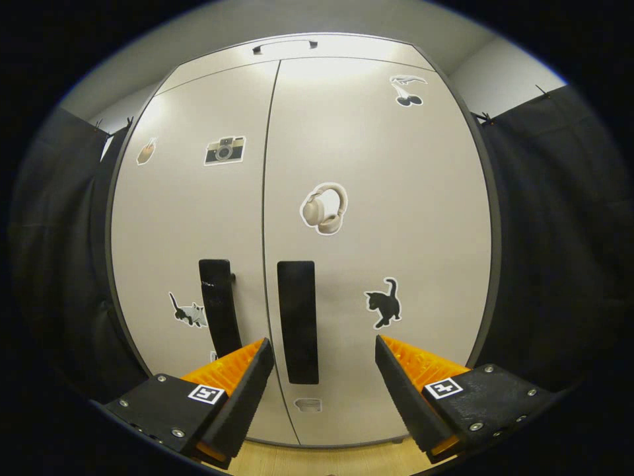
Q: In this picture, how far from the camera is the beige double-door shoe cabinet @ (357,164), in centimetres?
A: 26.9
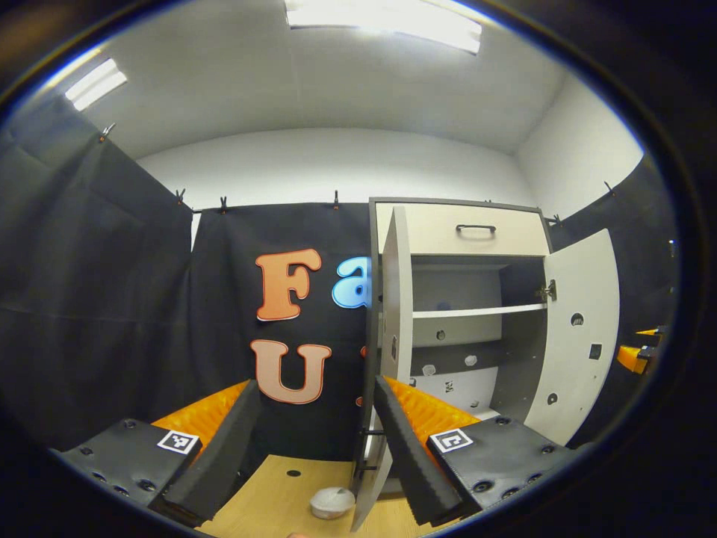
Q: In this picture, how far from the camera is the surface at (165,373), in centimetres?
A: 56.2
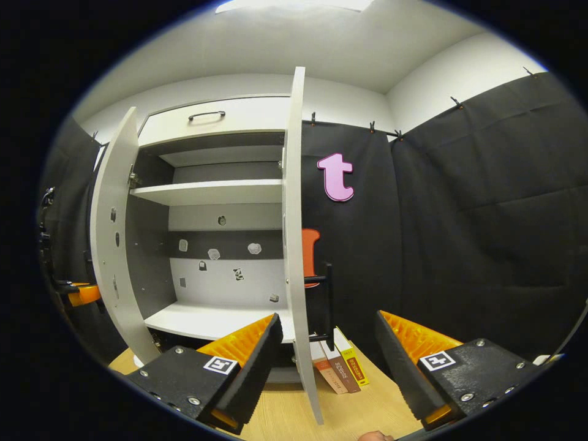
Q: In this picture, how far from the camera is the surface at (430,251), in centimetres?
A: 42.7
